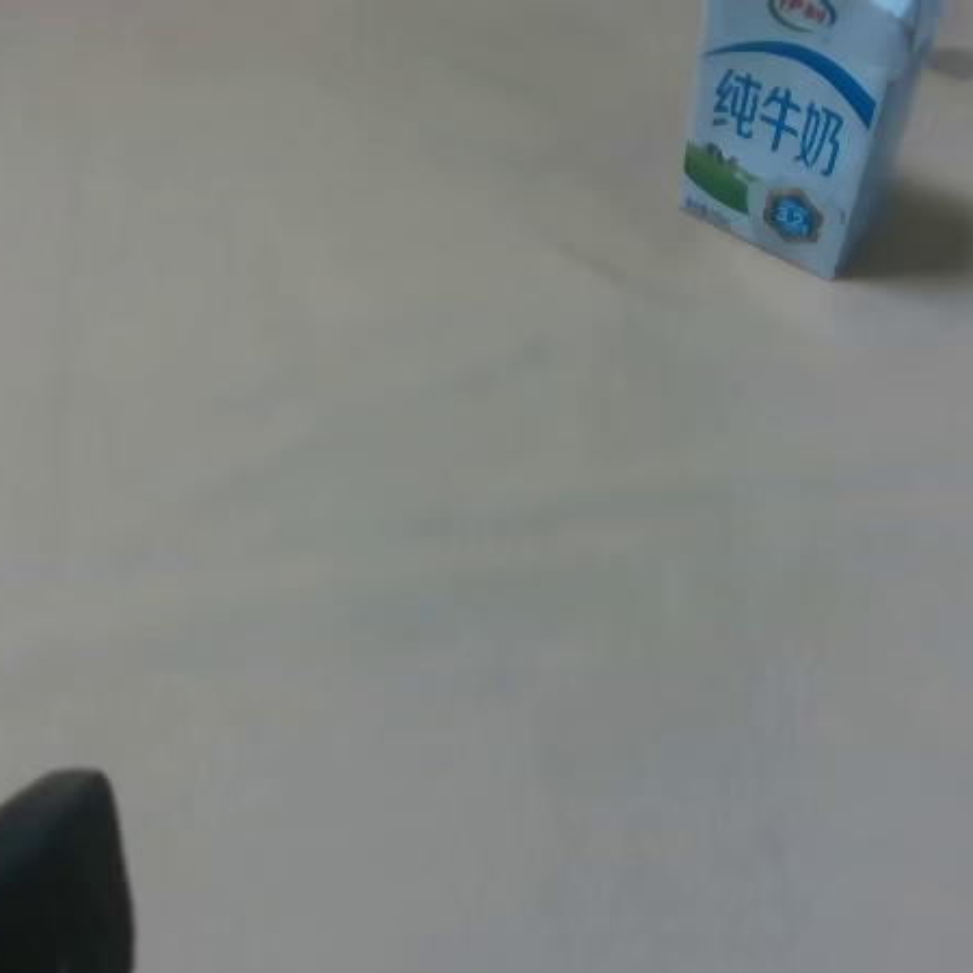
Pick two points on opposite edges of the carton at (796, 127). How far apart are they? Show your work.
True size ≈ 6.9 cm
Endpoints: (692, 113), (898, 141)
Apparent size = √((898 - 692)² + (141 - 113)²) = 208 px
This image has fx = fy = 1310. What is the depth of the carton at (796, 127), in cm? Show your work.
Distance from the camera = focal length × true size / apparent size = 1310 × 6.9 / 208 = 43.5 cm
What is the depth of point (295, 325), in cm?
45.5
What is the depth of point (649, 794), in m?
0.368
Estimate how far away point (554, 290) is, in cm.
46.4
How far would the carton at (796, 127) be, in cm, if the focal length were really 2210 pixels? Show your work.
Distance from the camera = focal length × true size / apparent size = 2210 × 6.9 / 208 = 73.3 cm
